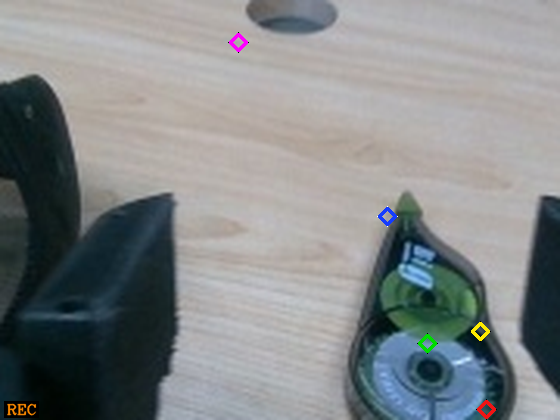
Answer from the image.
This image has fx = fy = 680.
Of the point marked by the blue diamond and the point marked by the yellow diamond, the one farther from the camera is the point marked by the blue diamond.
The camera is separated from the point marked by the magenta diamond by 0.346 m.
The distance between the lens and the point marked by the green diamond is 0.203 m.
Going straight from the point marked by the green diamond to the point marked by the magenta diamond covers 0.202 m.
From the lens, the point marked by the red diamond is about 0.189 m away.
